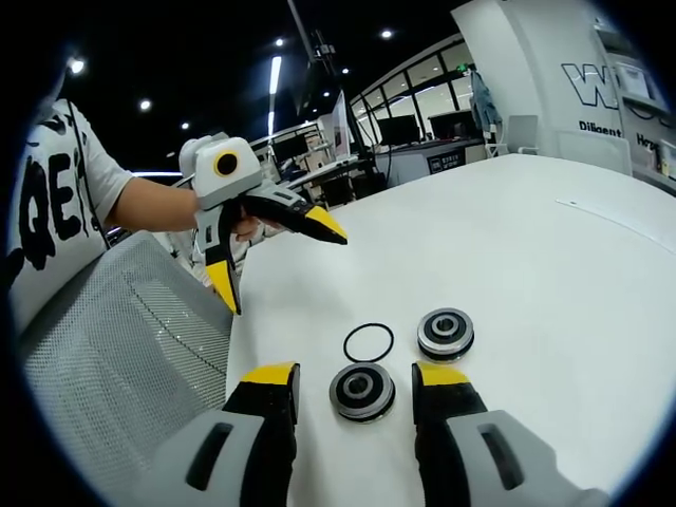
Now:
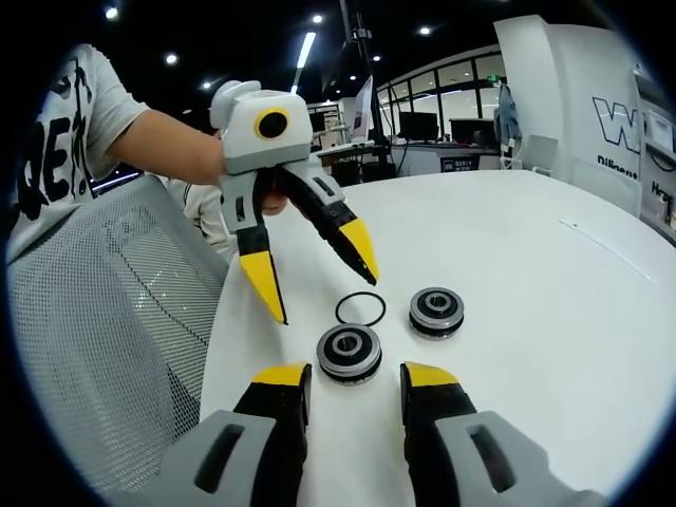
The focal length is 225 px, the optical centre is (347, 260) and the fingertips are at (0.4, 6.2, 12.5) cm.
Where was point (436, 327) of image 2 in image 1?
[447, 353]
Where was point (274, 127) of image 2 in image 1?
[228, 165]
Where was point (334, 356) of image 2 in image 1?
[347, 399]
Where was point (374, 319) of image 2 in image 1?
[383, 351]
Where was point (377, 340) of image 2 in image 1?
[388, 376]
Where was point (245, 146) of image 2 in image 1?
[210, 185]
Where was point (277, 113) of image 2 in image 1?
[228, 154]
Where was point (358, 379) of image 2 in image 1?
[372, 418]
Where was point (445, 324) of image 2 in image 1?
[455, 348]
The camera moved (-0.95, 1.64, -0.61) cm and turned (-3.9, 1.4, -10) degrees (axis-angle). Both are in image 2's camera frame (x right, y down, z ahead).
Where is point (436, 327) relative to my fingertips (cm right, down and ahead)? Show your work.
Match in image 1: (447, 353)
Lens distortion: too large to triangulate
Estimated depth ≈ 14.4 cm
Right of the camera ≈ 6.3 cm
Down from the camera ≈ 4.7 cm
From the fingertips = (right, down, depth) - fingertips = (6.3, 4.7, 14.4) - (0.4, 6.2, 12.5) = (5.9, -1.5, 1.9) cm
Is that point where the fingertips would close? no
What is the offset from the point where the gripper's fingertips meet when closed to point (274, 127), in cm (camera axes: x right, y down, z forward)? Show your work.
Match in image 1: (228, 165)
Lens distortion: too large to triangulate
Estimated depth ≈ 14.3 cm
Right of the camera ≈ -5.6 cm
Down from the camera ≈ -10.2 cm
From the fingertips = (right, down, depth) - fingertips = (-5.6, -10.2, 14.3) - (0.4, 6.2, 12.5) = (-6.0, -16.4, 1.8) cm
Is that point where the fingertips would close? no
